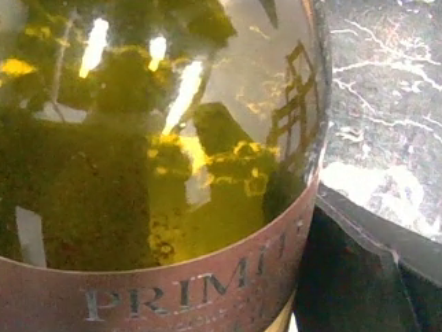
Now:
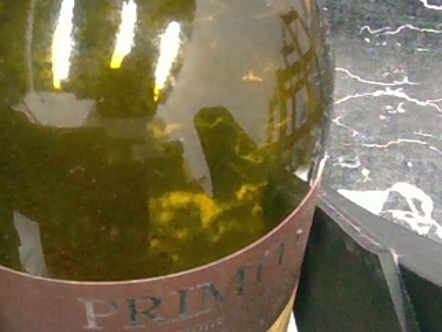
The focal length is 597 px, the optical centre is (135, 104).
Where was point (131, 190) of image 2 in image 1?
moved
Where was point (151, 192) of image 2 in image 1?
moved
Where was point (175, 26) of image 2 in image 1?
moved
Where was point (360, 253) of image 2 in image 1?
on the gripper
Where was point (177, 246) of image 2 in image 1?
moved
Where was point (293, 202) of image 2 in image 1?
on the gripper
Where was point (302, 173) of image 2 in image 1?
on the gripper
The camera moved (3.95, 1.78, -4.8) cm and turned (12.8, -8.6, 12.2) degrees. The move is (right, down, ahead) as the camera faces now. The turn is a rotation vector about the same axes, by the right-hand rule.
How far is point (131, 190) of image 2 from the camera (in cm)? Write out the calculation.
In image 1: it moved, so can't triangulate
Depth ≈ 7.7 cm
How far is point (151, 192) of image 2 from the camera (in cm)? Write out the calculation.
In image 1: it moved, so can't triangulate
Depth ≈ 7.7 cm
